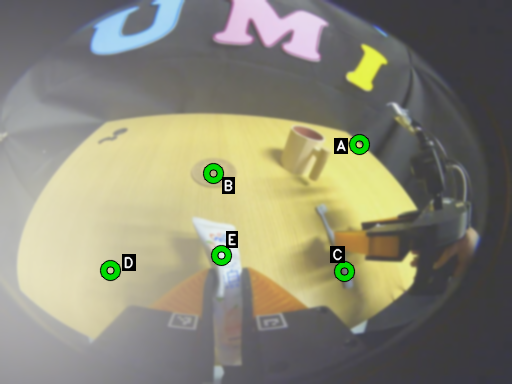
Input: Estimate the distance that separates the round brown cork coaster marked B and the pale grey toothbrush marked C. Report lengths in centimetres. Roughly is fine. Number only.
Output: 31
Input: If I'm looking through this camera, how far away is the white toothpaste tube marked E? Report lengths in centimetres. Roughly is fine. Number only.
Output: 12
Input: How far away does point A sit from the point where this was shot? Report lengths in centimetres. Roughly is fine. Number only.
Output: 65
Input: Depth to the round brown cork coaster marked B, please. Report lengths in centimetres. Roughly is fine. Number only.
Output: 32
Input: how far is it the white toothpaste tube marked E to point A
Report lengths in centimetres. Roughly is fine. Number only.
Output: 79
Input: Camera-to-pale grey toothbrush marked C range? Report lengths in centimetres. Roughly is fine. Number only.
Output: 21
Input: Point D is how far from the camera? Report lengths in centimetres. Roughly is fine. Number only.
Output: 14
